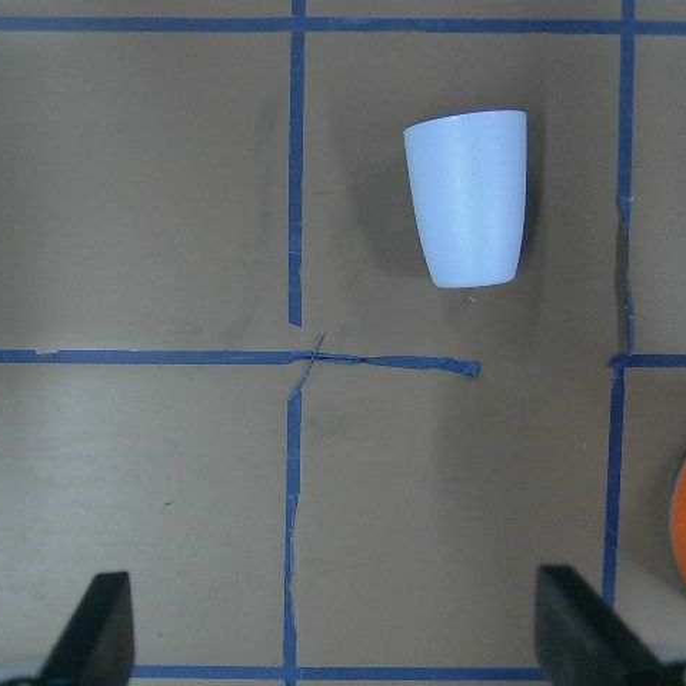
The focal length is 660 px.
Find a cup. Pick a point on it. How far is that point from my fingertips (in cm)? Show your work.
Where the fingertips would meet: at (329, 584), depth: about 16.0 cm
Cup: at (466, 157), depth: about 41.4 cm
Ahead = object depth - fingertip depth = 41.4 - 16.0 = 25.4 cm
Right of the fingertips: about 10.5 cm
Down from the fingertips: about -17.5 cm
Total distance = sqrt(ahead^2 + right^2 + down^2) = sqrt(25.4^2 + 10.5^2 + (-17.5)^2) = 32.6 cm
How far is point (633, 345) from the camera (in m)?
0.482
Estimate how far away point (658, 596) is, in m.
0.489
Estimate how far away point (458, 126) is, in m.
0.410
